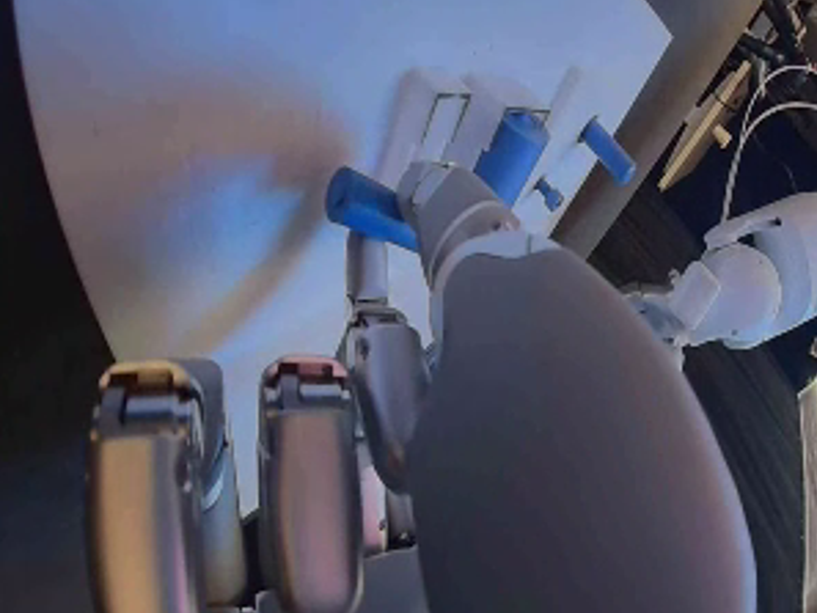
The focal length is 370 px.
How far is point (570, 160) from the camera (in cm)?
27.4
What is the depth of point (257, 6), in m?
0.069
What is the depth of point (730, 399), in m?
1.463
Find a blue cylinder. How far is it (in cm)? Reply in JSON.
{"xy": [521, 138], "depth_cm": 14.0}
